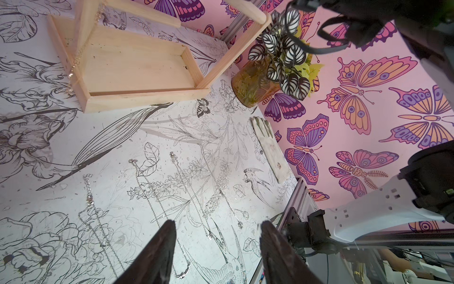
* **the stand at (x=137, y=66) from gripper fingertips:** 39.2 cm.
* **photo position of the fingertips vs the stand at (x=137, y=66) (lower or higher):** Lower.
